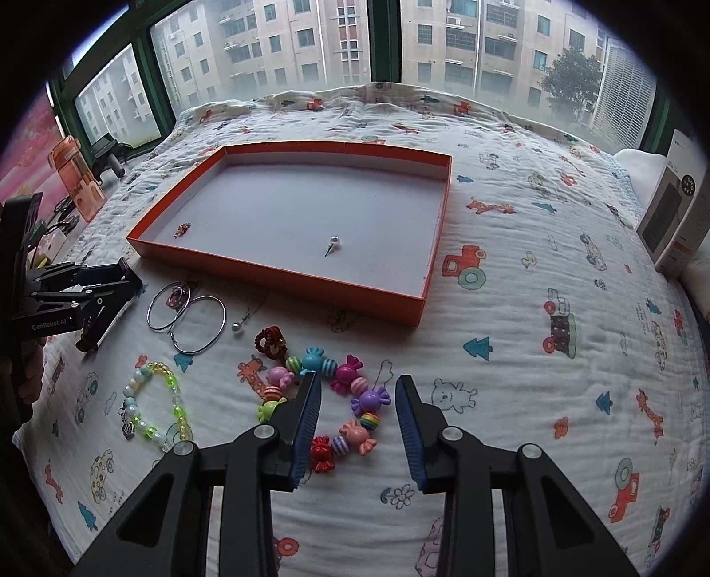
(1) Quick one: depth of pixel 363,476? Roughly is fine.
Solution: 12 cm
(2) Quick one: depth of pixel 524,160? Roughly is fine.
Solution: 29 cm
(3) Quick one: depth of pixel 294,232? Roughly is fine.
Solution: 22 cm
(4) Quick one: depth of pixel 455,86? Roughly is fine.
Solution: 36 cm
(5) Quick one: depth of pixel 585,305? Roughly is fine.
Solution: 16 cm
